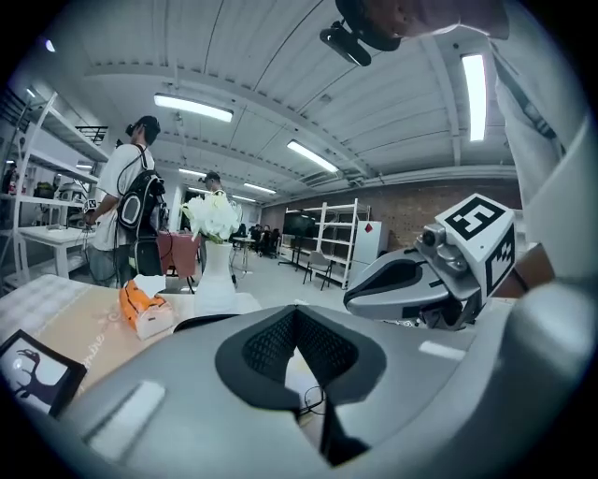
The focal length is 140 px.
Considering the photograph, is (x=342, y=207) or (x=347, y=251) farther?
(x=347, y=251)

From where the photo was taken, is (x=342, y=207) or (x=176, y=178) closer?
(x=342, y=207)

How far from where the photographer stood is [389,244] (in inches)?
117.15

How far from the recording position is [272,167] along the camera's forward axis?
3920 mm

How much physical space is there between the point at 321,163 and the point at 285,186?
2740 millimetres

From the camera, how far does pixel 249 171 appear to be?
4.488m

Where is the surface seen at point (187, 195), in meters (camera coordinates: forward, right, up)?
(4.740, -4.376, 1.670)

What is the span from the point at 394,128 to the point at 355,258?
2.629 meters

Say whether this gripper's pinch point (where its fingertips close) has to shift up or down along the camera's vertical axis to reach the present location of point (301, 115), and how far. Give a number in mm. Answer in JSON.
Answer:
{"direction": "up", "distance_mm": 2084}

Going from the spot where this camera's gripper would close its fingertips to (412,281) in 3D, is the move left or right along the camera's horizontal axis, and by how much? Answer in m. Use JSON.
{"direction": "right", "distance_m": 0.110}

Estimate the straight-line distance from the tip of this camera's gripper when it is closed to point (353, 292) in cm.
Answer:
6.7

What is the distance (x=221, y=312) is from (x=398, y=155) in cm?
363.5

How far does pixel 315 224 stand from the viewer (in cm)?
430.3

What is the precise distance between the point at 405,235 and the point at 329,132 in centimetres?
269.3

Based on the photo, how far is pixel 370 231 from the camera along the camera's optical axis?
9.111 ft

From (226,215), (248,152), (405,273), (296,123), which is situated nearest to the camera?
(405,273)

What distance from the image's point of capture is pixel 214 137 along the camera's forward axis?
2.619 metres

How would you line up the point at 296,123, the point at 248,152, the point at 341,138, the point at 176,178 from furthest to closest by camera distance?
the point at 176,178 → the point at 248,152 → the point at 341,138 → the point at 296,123

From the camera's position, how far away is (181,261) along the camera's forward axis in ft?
4.837

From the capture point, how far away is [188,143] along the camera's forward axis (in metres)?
2.553

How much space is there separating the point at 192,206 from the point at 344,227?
412.0 cm

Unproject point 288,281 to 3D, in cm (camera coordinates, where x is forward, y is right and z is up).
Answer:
(326.7, -18.9, -104.1)

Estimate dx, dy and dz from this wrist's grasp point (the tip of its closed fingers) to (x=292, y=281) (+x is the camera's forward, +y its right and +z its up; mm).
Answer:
(3206, -87, -1003)

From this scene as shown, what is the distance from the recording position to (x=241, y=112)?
1.903m

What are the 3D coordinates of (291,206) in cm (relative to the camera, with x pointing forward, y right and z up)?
(564.0, -20.9, 126.8)

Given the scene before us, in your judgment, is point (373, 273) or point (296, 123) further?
point (296, 123)

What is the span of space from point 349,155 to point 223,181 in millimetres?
4332
